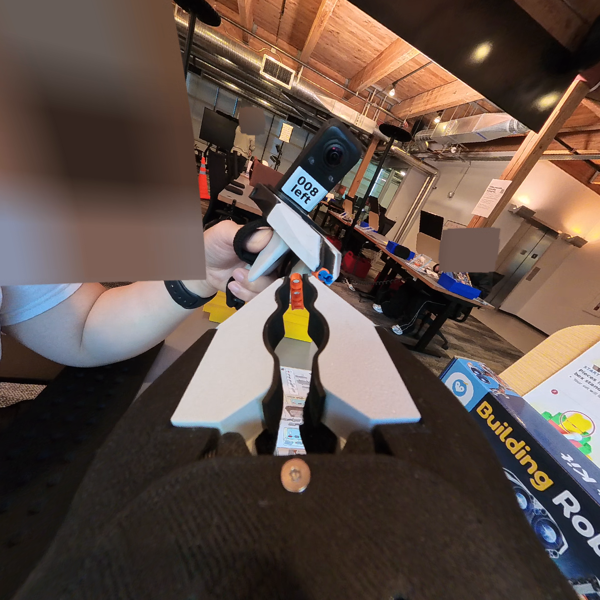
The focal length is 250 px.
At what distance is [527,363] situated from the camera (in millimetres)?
384

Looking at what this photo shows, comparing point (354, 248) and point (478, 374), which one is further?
point (354, 248)

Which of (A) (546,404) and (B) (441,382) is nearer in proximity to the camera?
(B) (441,382)

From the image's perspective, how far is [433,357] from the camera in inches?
103.45

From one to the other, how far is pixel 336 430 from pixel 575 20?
4.133 metres

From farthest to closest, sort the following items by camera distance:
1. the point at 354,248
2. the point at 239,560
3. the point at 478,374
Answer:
the point at 354,248 > the point at 478,374 > the point at 239,560

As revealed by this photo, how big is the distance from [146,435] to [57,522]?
0.973ft

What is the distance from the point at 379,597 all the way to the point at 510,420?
0.338 meters

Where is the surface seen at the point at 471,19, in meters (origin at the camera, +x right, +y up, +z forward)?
(1.443, 2.365, 2.123)

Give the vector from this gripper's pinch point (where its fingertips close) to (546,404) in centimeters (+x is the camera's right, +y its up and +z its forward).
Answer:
(34.1, -15.7, 19.4)

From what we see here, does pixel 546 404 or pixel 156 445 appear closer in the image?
pixel 156 445

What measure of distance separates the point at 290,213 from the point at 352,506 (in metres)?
0.151

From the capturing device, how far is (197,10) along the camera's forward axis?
2.021 metres

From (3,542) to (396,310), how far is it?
10.211ft

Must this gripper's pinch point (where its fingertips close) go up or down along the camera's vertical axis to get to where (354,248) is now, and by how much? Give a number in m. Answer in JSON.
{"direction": "up", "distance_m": 0.847}

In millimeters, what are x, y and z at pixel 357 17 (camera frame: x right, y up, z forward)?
(894, 4383, 3903)

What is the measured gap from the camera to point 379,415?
6.5 centimetres

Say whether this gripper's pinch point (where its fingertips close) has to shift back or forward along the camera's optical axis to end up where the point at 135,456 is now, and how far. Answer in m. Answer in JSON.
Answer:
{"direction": "back", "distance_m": 0.096}

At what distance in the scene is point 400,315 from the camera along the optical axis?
3029mm

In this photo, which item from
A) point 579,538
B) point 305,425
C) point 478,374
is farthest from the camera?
point 305,425

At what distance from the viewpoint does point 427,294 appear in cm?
242.2

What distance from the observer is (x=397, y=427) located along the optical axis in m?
0.063

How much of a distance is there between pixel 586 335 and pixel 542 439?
20.4 centimetres

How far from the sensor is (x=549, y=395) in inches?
13.74

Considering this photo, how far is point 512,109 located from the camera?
253.4 centimetres

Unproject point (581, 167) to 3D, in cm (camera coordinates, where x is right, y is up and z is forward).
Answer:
(557.0, 261.3, 498.3)

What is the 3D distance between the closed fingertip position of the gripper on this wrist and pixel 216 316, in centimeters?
47.3
